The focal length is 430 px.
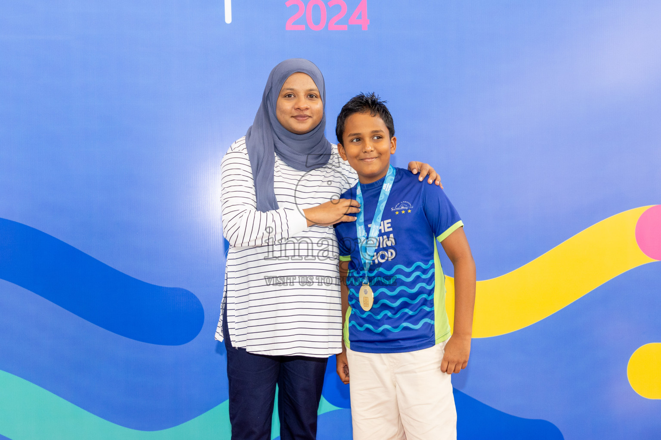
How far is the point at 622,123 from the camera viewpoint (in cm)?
209

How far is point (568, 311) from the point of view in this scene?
2068 millimetres

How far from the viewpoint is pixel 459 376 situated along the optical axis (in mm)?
2053

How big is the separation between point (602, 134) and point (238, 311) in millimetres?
1885

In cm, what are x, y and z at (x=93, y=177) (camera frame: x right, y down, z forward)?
(-108, -19, 197)

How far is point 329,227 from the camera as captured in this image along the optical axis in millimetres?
1419

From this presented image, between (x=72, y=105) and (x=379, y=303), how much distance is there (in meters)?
1.66

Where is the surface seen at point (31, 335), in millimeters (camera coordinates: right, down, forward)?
(-1353, 524, 1963)

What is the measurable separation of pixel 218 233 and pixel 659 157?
2146mm

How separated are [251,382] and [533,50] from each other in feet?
6.30

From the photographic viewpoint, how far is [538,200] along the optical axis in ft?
6.80

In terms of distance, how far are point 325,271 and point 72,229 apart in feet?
4.29

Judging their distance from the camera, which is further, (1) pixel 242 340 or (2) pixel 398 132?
(2) pixel 398 132

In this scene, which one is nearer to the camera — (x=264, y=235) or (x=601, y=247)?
(x=264, y=235)

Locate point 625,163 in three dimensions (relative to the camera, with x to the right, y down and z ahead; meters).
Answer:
(1.42, -0.27, 2.09)

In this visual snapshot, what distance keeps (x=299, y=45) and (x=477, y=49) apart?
0.84 metres

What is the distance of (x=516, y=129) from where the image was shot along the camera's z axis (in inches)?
81.2

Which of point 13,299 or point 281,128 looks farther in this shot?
point 13,299

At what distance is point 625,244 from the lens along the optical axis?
6.83 feet

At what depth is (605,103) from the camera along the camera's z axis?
209 cm

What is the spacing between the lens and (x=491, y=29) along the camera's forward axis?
2.05 metres
